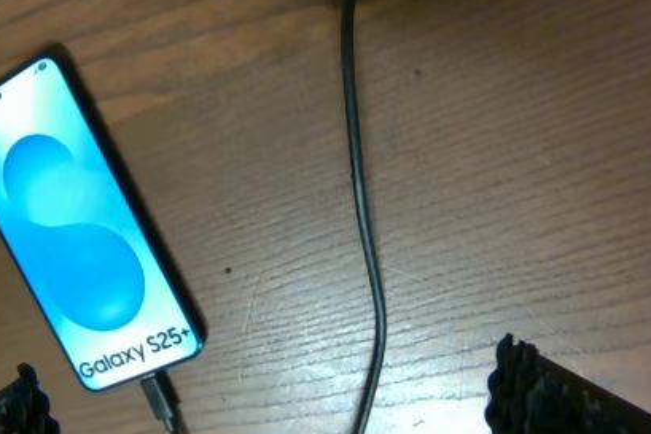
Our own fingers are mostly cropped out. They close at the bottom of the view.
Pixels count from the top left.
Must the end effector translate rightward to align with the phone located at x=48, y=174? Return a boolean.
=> false
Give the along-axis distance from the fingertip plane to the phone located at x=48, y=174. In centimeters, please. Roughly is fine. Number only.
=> 16
